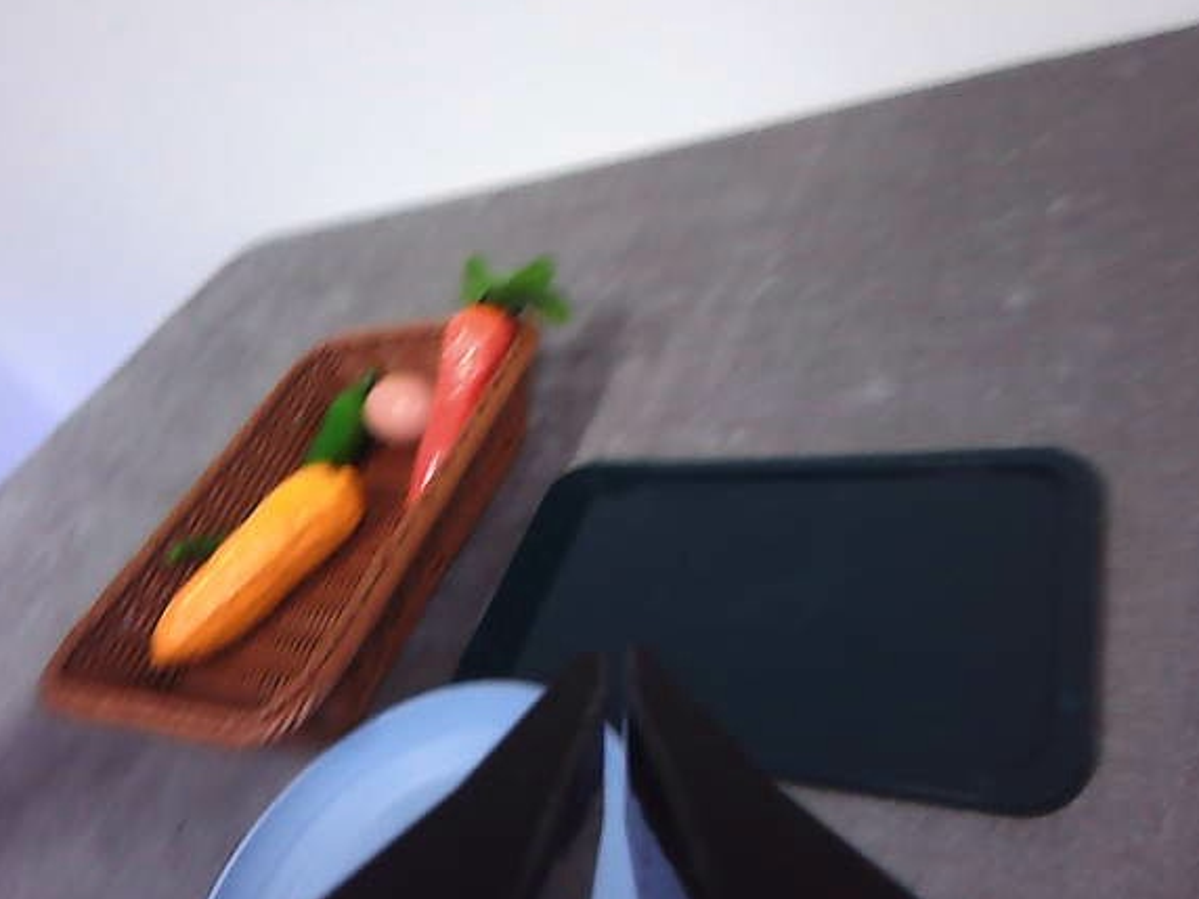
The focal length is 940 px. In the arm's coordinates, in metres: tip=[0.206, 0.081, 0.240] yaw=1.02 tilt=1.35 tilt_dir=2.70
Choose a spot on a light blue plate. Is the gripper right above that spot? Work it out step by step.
Light blue plate: pixel (395, 765)
Going straight down, the gripper lands: below the picture
Gap right in the picture ≈ -0.191 m
Gap up in the picture ≈ 0.171 m
Picture right, in the arm's axes = (cos(yaw), sin(yaw)) = (cos(1.02), sin(1.02)) = (0.523, 0.852)
Picture up, in the arm's axes = (-sin(yaw), cos(yaw)) = (-0.852, 0.523)
Move = gap right × picture right + gap up × picture up = -0.191 × (0.523, 0.852) + 0.171 × (-0.852, 0.523) = (-0.246, -0.073) m
Target = tip + move = (0.206, 0.081) + (-0.246, -0.073) = (-0.040, 0.008) m
Distance to move = √((-0.246)² + (-0.073)²) = 0.257 m
Lined up (within 0.02 m)? 0.257 ≥ 0.02, so no
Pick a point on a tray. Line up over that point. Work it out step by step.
Tray: pixel (307, 671)
Going straight down, the gripper lands: below the picture
Gap right in the picture ≈ -0.207 m
Gap up in the picture ≈ 0.191 m
Picture right, in the arm's axes = (cos(yaw), sin(yaw)) = (cos(1.02), sin(1.02)) = (0.523, 0.852)
Picture up, in the arm's axes = (-sin(yaw), cos(yaw)) = (-0.852, 0.523)
Move = gap right × picture right + gap up × picture up = -0.207 × (0.523, 0.852) + 0.191 × (-0.852, 0.523) = (-0.271, -0.076) m
Target = tip + move = (0.206, 0.081) + (-0.271, -0.076) = (-0.065, 0.005) m
Distance to move = √((-0.271)² + (-0.076)²) = 0.281 m
Already lined up (within 0.02 m)? 0.281 ≥ 0.02, so no
